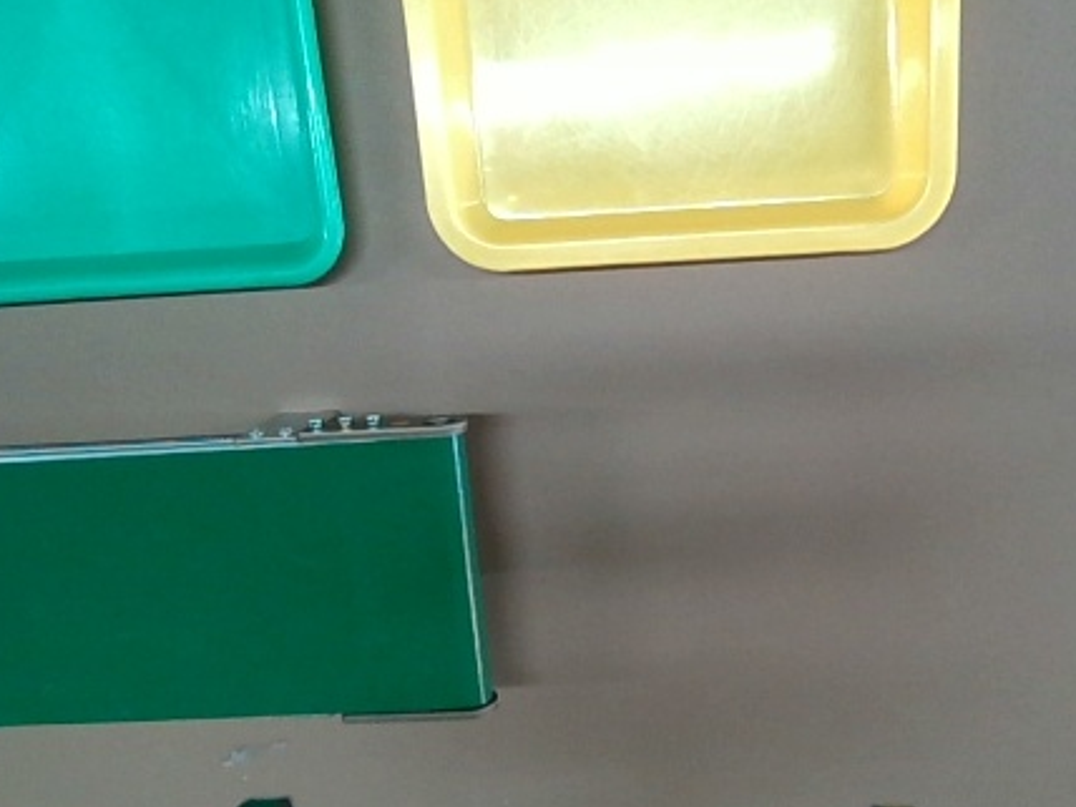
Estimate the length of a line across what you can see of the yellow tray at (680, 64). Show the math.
True size ≈ 26.5 cm
Opposite edges: (413, 70), (956, 70)
Size in the image = 956 - 413 = 543 px
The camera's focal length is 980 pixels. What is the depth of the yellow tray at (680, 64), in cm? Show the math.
Depth = focal length * true size / size in the image = 980 * 26.5 / 543 = 47.8 cm
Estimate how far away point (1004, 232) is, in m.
0.514
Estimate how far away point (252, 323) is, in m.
0.536
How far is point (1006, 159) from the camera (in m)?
0.504
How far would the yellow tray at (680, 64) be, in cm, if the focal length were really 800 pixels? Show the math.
Depth = focal length * true size / size in the image = 800 * 26.5 / 543 = 39.0 cm
